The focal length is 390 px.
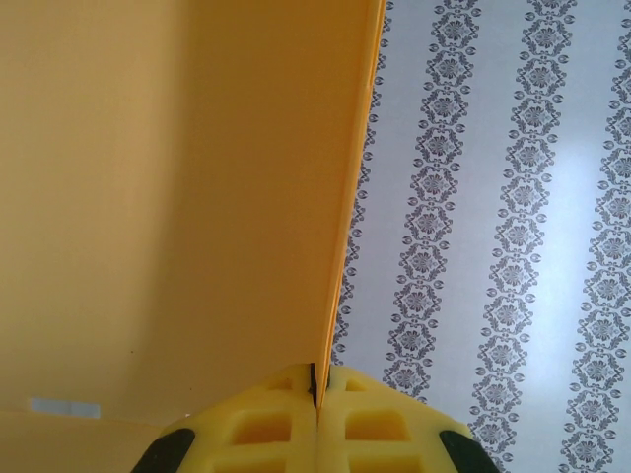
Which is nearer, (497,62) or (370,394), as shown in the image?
(370,394)

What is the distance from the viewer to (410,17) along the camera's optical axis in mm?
594

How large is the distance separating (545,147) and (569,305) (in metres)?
0.24

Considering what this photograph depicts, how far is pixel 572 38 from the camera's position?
22.37 inches

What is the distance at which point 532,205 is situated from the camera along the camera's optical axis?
57.1 cm

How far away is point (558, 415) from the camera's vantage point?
0.56m

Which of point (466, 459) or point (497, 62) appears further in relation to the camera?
point (497, 62)

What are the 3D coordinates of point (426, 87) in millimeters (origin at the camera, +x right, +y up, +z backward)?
(169, 235, -590)

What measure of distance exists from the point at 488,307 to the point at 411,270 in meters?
0.13

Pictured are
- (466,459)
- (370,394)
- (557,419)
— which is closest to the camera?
(466,459)

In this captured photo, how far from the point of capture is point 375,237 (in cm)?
59.4

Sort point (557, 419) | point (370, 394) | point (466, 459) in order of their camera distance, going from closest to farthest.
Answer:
point (466, 459) → point (370, 394) → point (557, 419)

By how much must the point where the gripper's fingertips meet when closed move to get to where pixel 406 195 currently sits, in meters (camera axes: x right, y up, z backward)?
(0.138, 0.104, -0.497)

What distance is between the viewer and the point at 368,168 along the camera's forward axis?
597mm

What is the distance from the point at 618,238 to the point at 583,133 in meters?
0.16

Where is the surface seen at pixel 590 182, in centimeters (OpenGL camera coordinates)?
(40.2, 8.5, -56.2)

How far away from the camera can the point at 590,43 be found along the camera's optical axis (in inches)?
22.25

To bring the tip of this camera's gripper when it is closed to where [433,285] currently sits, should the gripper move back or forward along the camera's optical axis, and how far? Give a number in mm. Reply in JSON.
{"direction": "forward", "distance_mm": 491}

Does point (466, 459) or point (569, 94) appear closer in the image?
point (466, 459)

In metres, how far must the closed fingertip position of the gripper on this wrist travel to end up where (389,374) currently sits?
0.54

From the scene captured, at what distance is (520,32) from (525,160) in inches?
7.64

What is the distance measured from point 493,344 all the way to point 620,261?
0.711 feet

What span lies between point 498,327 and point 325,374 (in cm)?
57.1

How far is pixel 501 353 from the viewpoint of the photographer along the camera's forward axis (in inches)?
22.49

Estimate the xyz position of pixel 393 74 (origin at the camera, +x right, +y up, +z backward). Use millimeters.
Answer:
(121, 257, -595)

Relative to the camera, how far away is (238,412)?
0.230 ft

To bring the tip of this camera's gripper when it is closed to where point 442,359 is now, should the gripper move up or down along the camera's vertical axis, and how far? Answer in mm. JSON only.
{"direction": "down", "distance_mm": 143}
